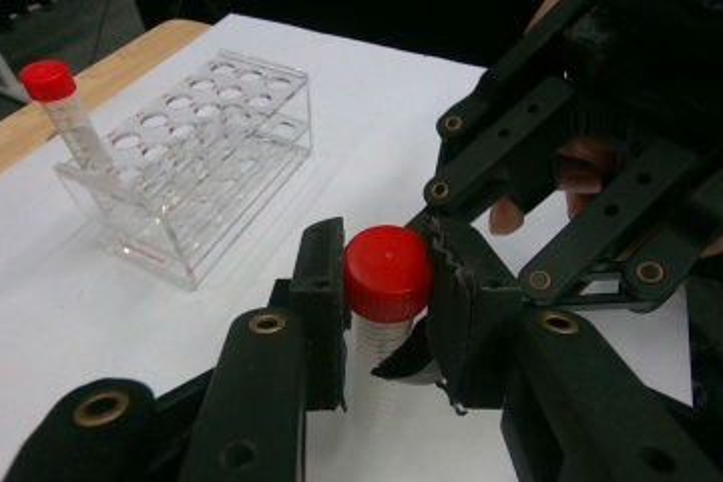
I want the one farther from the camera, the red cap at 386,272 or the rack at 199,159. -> Farther: the rack
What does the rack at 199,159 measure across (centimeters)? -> That'd be about 10.5 cm.
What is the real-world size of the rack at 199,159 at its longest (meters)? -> Roughly 0.179 m.
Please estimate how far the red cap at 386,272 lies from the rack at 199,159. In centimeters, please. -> Estimated: 20.4 cm.
